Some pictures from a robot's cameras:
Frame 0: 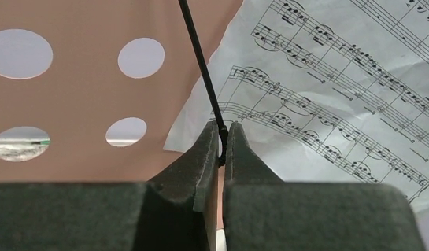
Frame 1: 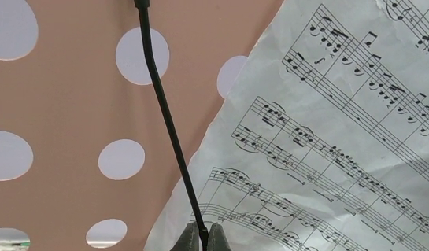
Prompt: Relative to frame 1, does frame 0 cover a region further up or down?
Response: down

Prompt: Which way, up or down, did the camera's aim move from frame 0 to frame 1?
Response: up

